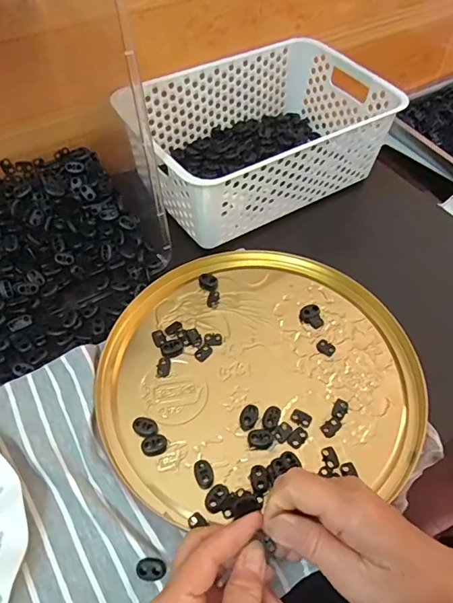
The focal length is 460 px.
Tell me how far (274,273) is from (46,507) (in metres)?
0.314

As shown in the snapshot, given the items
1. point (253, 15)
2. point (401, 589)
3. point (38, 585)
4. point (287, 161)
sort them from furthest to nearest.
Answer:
point (253, 15)
point (287, 161)
point (38, 585)
point (401, 589)

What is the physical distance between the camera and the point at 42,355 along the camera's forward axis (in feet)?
1.487

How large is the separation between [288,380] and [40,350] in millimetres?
244

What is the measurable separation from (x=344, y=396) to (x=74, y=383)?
0.250 m

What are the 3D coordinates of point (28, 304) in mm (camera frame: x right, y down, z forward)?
(-201, 3, 471)

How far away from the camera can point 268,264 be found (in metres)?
0.523

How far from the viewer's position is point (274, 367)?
44.9cm

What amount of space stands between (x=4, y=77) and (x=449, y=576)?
0.567m

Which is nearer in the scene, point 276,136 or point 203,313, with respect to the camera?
point 203,313

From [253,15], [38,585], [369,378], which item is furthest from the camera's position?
[253,15]

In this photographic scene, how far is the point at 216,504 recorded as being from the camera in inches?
14.60

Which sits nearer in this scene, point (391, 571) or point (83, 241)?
point (391, 571)

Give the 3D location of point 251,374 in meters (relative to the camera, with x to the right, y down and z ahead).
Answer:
(0.024, 0.070, 0.444)

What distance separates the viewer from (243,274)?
51.5 centimetres

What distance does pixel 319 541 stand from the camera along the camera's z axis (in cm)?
27.8

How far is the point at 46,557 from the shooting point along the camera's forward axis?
13.79 inches

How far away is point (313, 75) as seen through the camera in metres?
0.662

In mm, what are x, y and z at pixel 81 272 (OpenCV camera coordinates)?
(-156, -32, 499)

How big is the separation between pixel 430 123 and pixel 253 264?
1.964 feet

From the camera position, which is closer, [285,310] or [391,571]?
[391,571]

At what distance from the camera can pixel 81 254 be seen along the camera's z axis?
1.674 ft

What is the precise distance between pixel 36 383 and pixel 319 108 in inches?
21.19
